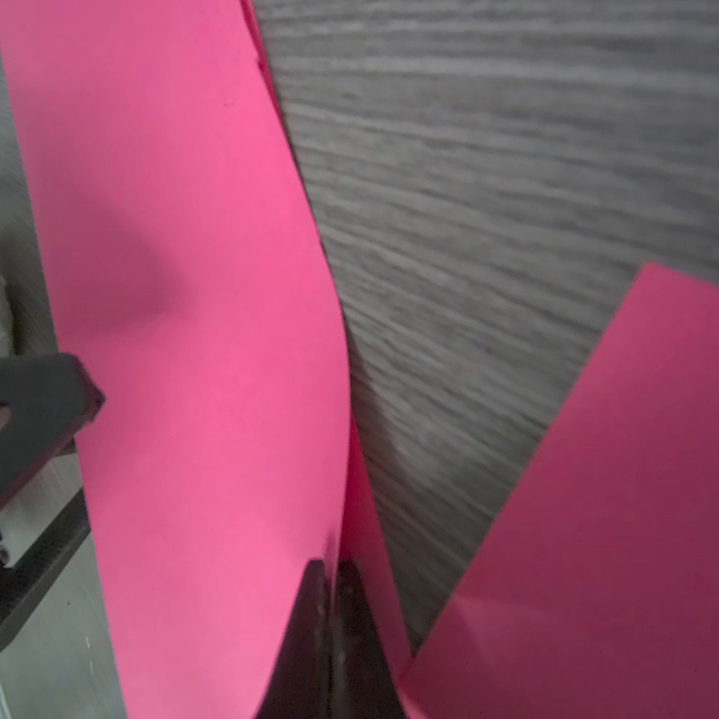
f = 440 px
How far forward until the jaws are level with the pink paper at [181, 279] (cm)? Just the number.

4.5

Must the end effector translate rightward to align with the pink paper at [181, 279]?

nope

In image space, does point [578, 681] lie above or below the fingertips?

below

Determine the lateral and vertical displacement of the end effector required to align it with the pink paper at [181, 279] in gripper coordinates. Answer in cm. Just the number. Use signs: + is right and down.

[-4.4, -4.9]

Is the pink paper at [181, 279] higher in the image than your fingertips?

yep

